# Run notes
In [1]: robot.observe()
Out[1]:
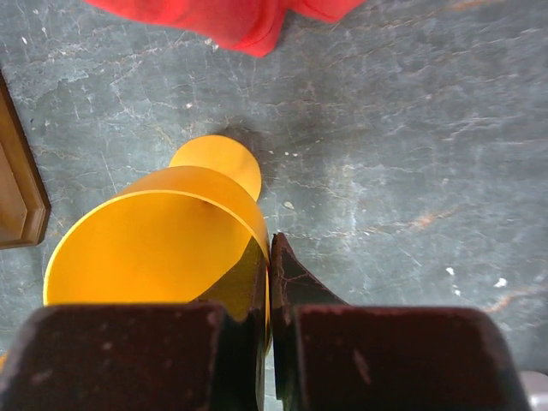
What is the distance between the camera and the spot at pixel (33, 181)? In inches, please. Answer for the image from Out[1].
Approximately 12.4 in.

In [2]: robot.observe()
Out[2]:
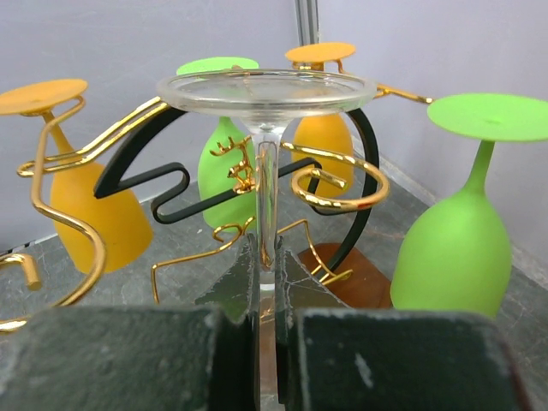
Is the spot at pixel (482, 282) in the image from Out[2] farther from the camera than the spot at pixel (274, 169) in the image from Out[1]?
No.

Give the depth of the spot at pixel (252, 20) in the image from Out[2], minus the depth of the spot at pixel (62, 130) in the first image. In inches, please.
12.5 in.

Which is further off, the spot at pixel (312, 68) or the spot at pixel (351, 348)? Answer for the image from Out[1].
The spot at pixel (312, 68).

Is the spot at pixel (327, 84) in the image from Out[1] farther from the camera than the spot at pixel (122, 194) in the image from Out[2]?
No.

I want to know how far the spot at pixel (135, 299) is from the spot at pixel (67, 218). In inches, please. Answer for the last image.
Approximately 13.7 in.

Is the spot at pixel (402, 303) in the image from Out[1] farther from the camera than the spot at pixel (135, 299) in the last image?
No.

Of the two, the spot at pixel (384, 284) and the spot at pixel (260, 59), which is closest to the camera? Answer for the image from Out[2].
The spot at pixel (384, 284).

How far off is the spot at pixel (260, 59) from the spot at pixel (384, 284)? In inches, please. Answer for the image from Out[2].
Approximately 19.6 in.

